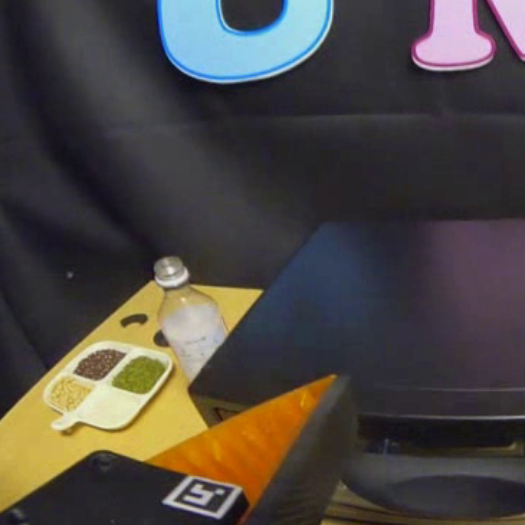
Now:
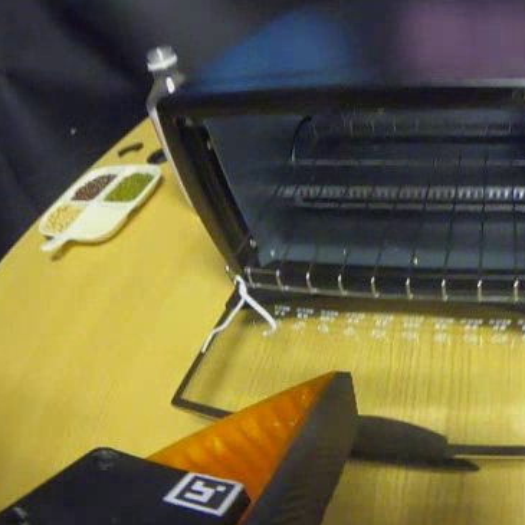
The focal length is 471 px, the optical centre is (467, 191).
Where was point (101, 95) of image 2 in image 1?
[101, 246]
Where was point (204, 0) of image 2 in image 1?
[212, 166]
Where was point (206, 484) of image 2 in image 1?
on the gripper
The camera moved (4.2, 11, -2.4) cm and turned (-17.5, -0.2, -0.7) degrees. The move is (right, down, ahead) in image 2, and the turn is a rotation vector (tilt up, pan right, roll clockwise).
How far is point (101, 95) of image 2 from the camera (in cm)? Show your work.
Same point in image 1: (101, 246)
Lens distortion: too large to triangulate
Depth by eye ≈ 67.0 cm
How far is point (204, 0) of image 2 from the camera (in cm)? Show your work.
Same point in image 1: (212, 166)
Lens distortion: too large to triangulate
Depth by eye ≈ 62.8 cm
